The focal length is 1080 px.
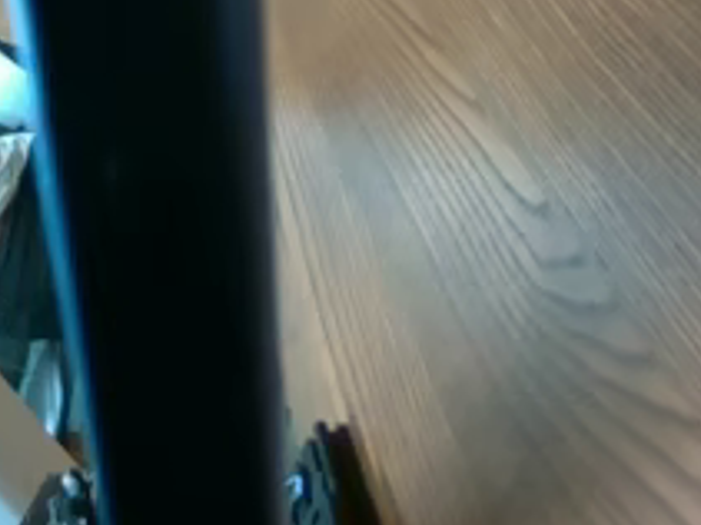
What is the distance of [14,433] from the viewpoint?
0.377 metres

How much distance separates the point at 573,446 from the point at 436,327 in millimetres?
132

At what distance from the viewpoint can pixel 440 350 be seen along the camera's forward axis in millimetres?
575

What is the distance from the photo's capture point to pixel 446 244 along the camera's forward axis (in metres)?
0.583

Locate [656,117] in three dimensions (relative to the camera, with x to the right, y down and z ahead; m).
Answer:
(0.118, -0.058, 0.447)

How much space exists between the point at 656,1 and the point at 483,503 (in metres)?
0.233

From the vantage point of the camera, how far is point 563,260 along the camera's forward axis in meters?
0.489

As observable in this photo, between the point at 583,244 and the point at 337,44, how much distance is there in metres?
0.347

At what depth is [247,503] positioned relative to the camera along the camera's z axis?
0.064 m

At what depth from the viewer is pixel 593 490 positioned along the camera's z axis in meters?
0.451

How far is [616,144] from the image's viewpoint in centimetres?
46.6

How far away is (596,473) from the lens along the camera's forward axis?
17.71 inches

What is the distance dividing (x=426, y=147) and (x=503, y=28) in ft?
0.289

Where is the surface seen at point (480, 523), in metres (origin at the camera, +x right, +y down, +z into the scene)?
(0.055, 0.116, 0.521)

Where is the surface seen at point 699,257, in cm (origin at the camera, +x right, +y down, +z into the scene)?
(12.2, -0.3, 41.4)

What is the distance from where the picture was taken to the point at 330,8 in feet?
2.625

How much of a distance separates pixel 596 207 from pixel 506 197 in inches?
2.82
